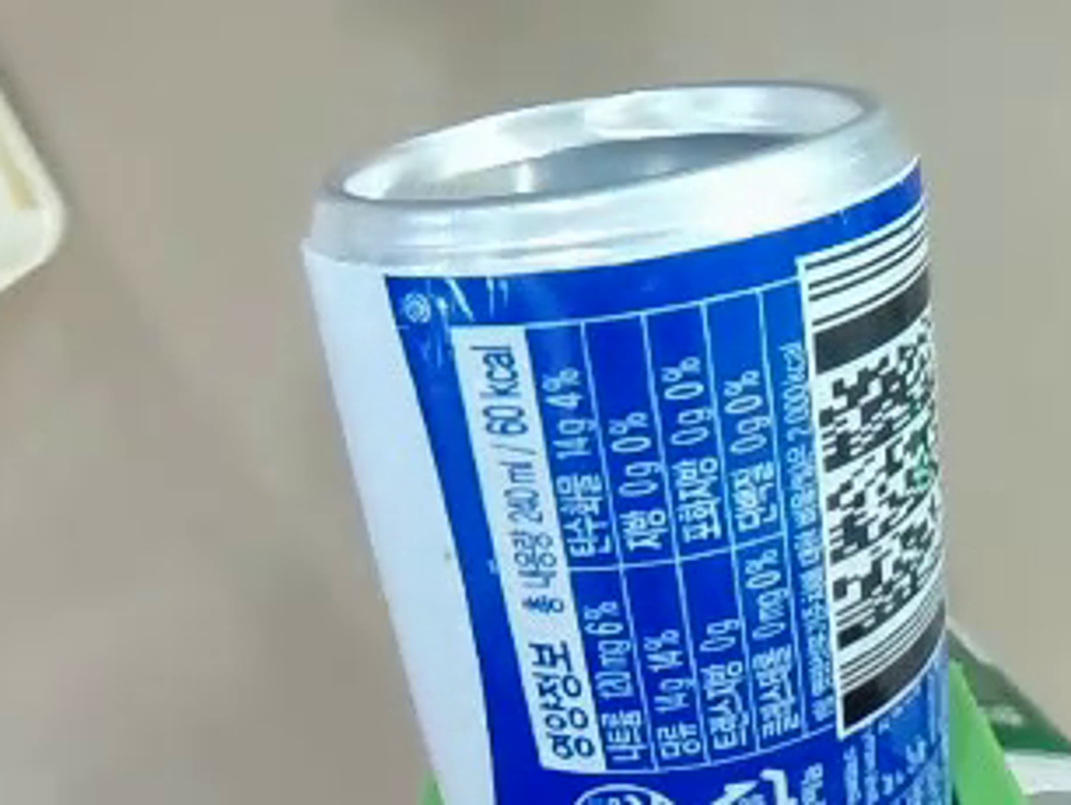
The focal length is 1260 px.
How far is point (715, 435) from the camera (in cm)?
8.7
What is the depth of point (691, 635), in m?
0.091
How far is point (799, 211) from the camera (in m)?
0.085
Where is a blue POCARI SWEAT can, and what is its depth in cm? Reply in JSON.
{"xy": [624, 323], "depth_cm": 8.3}
